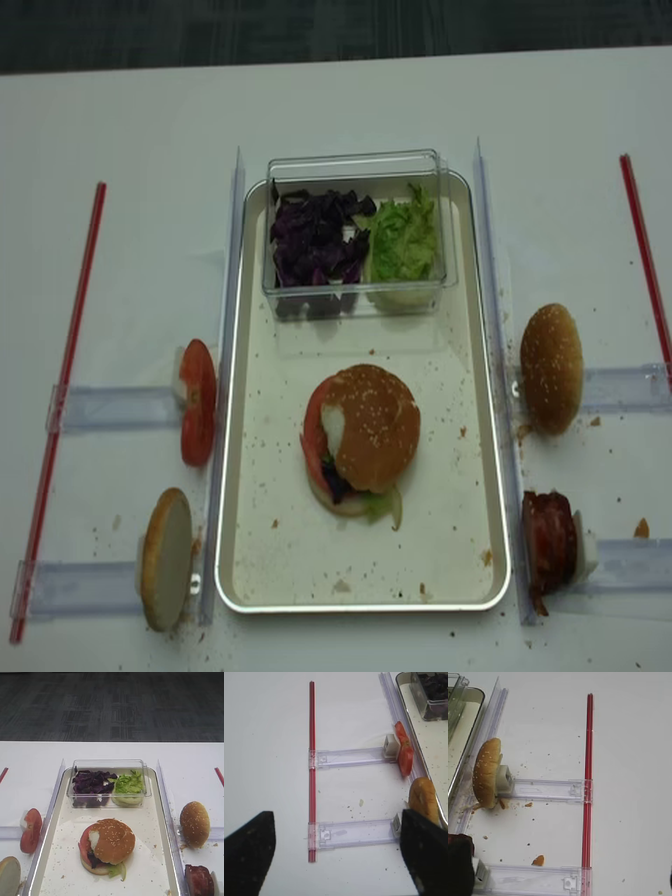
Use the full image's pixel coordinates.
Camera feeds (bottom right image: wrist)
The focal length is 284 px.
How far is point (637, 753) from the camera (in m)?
0.46
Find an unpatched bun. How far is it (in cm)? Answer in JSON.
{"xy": [486, 773], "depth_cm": 33.7}
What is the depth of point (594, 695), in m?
0.55
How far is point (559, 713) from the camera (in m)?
0.51
